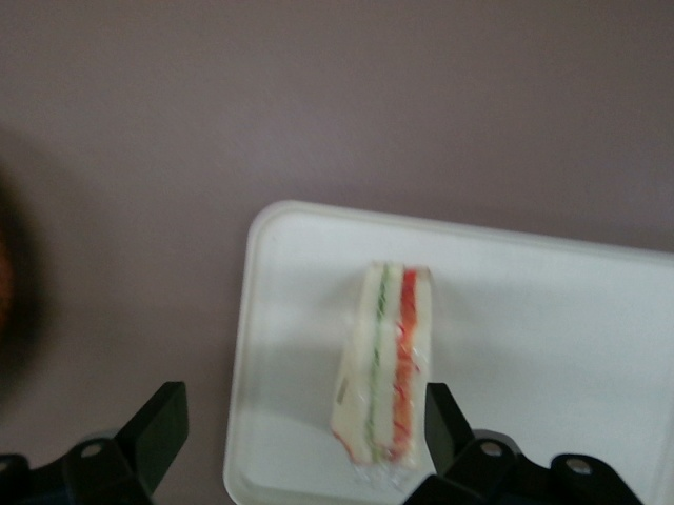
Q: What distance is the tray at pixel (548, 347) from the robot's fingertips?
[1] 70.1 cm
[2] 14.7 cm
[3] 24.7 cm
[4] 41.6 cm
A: 3
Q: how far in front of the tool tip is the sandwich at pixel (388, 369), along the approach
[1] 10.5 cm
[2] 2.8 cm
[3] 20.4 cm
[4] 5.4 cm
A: 1
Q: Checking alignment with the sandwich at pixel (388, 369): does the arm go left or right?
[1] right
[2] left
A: 1
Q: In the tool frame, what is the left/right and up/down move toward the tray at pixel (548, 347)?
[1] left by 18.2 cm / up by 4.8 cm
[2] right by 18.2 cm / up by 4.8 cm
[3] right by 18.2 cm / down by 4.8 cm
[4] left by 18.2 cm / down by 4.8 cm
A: 3
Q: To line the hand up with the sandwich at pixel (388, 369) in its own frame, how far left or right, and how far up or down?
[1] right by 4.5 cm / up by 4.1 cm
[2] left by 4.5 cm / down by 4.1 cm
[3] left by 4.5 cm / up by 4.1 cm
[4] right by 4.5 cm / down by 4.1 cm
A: 4
